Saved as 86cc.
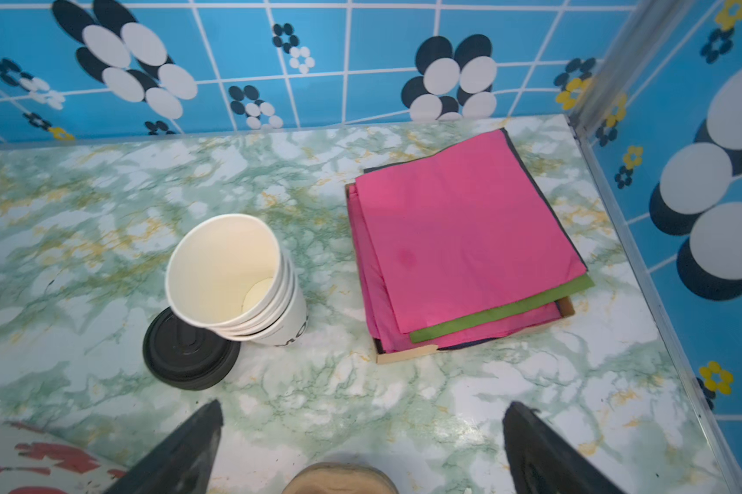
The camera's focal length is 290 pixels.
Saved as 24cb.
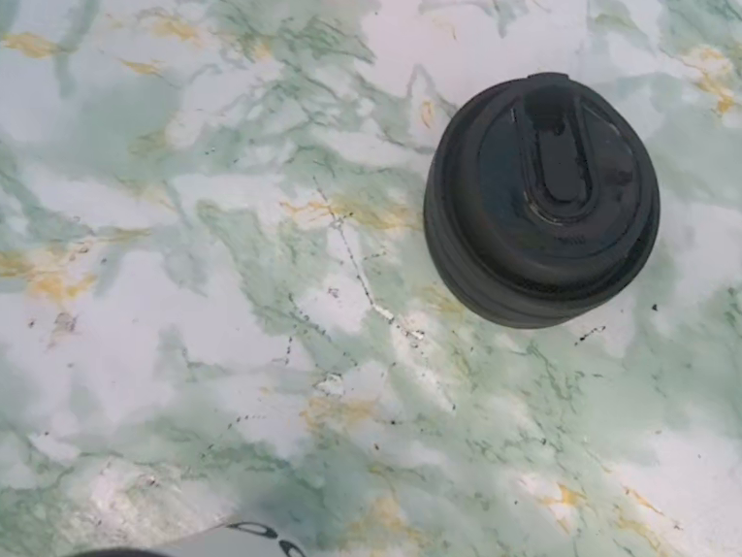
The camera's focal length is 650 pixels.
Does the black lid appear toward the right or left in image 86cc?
left
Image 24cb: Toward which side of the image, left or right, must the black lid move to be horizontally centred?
left
